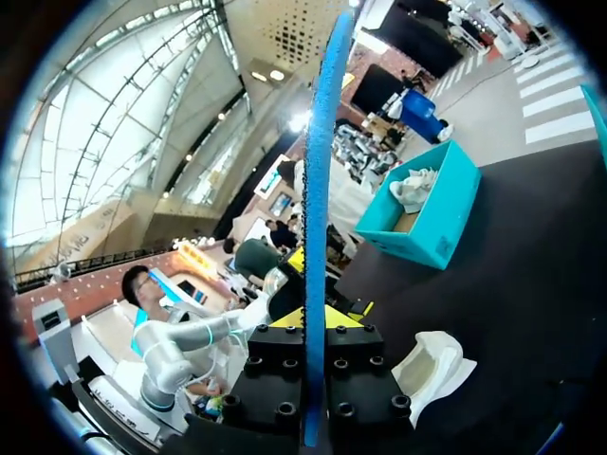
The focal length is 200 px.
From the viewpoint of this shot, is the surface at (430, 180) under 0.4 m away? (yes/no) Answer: No
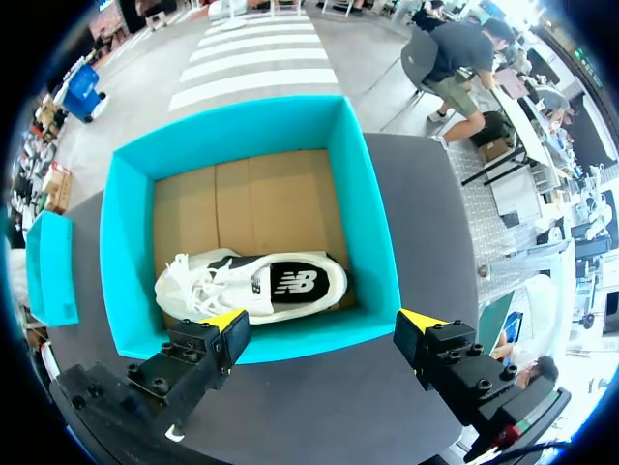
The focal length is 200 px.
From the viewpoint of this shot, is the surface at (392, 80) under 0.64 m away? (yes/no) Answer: No
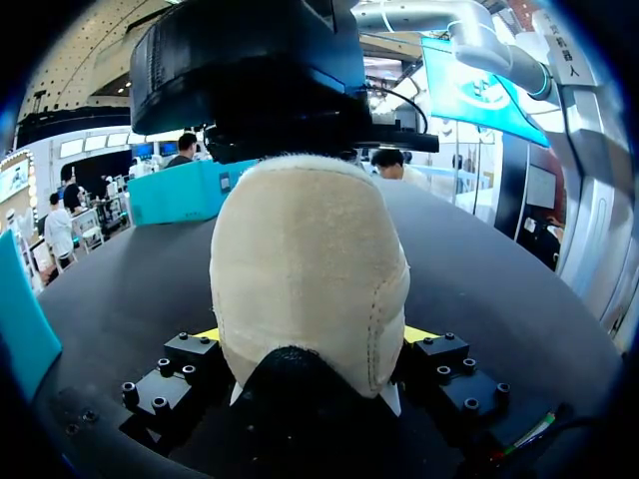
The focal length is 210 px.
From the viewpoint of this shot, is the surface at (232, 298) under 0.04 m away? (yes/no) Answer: No
